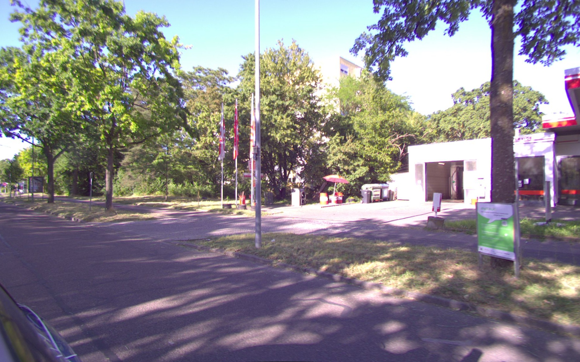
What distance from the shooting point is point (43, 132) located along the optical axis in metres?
22.1

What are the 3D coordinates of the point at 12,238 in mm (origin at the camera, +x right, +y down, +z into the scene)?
(-9357, 1944, 10343)

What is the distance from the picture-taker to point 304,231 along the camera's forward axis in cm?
1109

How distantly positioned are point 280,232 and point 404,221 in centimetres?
553

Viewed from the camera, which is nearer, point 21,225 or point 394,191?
point 21,225

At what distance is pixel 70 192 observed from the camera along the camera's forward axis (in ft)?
174

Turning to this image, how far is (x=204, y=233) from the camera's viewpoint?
11.7 meters

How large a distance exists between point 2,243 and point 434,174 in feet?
92.5

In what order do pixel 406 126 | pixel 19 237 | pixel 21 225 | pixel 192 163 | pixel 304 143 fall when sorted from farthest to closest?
1. pixel 192 163
2. pixel 406 126
3. pixel 304 143
4. pixel 21 225
5. pixel 19 237

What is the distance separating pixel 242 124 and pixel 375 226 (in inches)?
545

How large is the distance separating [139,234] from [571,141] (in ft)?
82.2

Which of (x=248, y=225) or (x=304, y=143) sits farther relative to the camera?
(x=304, y=143)

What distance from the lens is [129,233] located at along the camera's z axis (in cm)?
1259

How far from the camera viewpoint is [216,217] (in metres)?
16.9

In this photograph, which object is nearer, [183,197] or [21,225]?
[21,225]

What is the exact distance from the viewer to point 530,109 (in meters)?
34.9

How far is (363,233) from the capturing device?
10.1 meters

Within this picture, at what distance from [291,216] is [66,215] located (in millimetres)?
14296

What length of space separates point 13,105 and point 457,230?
36.0 m

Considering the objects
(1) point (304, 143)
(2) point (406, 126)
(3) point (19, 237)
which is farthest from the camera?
(2) point (406, 126)

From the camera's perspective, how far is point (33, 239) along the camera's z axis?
10281 millimetres

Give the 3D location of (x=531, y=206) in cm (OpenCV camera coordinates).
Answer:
(1507, 157, 1850)

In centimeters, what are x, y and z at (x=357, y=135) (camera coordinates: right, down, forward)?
(753, -449, 3148)
